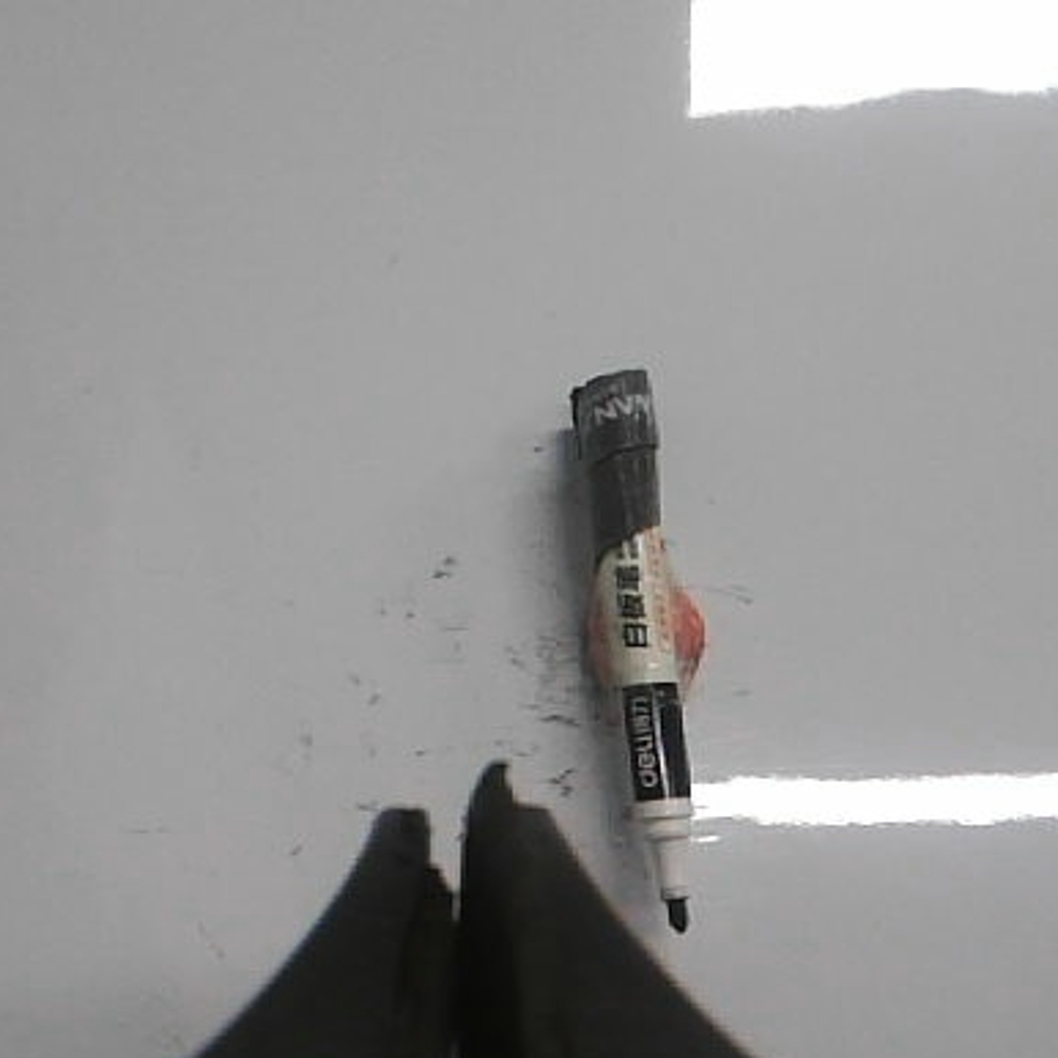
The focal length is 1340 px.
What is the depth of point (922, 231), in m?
0.367
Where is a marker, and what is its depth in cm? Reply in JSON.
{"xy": [642, 618], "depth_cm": 32.5}
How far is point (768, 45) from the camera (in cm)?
37.9
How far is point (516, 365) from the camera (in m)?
0.367
